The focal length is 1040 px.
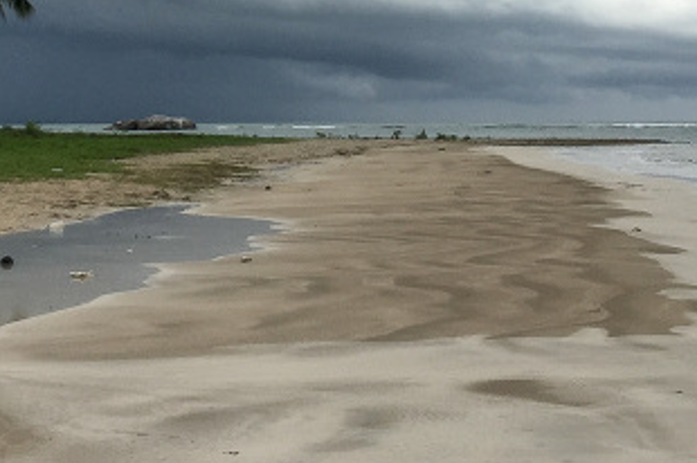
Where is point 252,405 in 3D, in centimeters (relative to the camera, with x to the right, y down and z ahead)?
(-50, 90, 547)

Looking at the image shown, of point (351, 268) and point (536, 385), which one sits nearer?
point (536, 385)

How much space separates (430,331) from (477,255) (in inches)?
203

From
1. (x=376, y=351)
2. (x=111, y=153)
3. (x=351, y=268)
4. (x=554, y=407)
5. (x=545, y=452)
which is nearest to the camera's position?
(x=545, y=452)

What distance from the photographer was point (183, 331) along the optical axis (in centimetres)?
778

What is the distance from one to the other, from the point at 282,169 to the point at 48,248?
25186mm

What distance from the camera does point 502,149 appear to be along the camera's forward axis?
69000 mm

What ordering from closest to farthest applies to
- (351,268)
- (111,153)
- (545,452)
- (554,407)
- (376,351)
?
(545,452) < (554,407) < (376,351) < (351,268) < (111,153)

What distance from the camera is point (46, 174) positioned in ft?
90.8

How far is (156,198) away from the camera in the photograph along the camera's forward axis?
23.0m

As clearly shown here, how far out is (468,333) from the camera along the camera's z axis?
310 inches

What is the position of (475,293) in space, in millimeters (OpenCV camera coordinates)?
(1172, 568, 9915)

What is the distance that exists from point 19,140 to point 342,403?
5466 cm

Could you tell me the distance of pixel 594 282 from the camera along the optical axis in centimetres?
1078

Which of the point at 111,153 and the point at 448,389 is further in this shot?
the point at 111,153

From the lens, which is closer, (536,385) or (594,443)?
(594,443)

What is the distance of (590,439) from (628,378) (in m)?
1.49

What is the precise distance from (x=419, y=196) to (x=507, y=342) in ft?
53.2

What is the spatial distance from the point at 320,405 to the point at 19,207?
14.8 metres

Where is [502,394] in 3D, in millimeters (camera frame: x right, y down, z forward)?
(839, 890, 5904)

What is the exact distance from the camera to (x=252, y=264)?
1186 cm

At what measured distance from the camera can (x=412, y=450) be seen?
472cm

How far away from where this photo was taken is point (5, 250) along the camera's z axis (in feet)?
43.4
